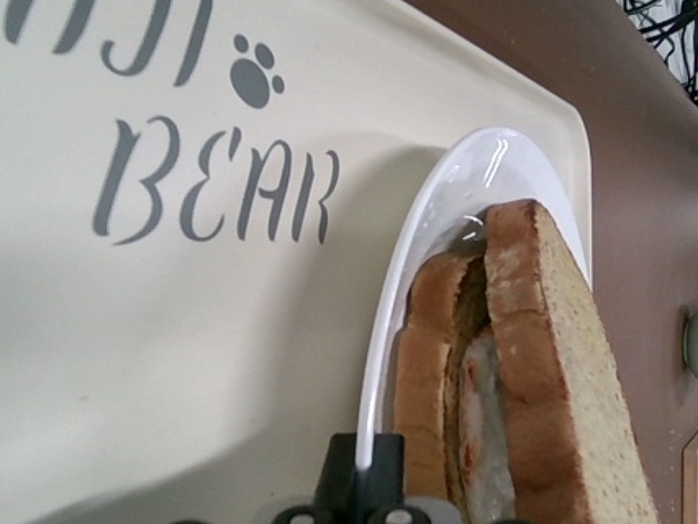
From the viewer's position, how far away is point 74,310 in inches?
5.40

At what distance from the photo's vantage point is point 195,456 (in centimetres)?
16.2

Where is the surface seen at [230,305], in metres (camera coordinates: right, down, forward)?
(-0.031, 0.011, 0.171)

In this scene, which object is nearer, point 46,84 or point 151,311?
point 46,84

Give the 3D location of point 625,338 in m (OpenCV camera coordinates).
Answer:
(0.224, 0.062, 0.500)

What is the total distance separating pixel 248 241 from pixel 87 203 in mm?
46

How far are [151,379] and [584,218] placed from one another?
30.5 cm

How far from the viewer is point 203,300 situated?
0.164 meters

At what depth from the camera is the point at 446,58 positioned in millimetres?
259

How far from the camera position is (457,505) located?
6.91 inches

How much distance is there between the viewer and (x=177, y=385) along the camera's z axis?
158 millimetres

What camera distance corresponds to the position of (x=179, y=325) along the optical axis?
0.518ft

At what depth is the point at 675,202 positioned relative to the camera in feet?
2.254

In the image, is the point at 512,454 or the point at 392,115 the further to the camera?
the point at 392,115

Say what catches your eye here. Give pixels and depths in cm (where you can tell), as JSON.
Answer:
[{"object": "cream bear-print tray", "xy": [72, 323], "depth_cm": 13.7}, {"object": "white plate", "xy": [433, 225]}]

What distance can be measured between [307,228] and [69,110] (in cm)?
7.7

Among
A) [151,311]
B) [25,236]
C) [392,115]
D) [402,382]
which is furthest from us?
[392,115]

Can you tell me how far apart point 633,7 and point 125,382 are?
1.849ft
